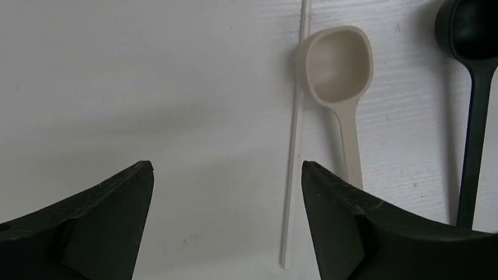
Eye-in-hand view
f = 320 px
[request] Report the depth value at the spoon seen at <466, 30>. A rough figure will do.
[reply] approximately 8 in
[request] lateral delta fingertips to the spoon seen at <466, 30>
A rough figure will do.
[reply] 6 in right
